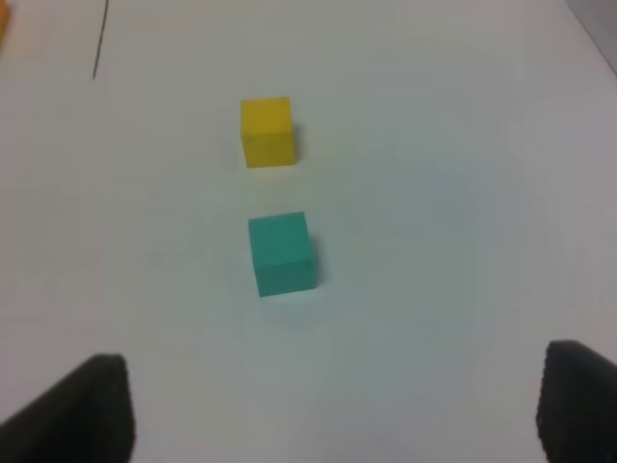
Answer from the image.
How much further along its pointing direction must the tool tip go to reach the level of the teal block?
roughly 24.7cm

Does reaching the teal block mean moving the hand left or right?
left

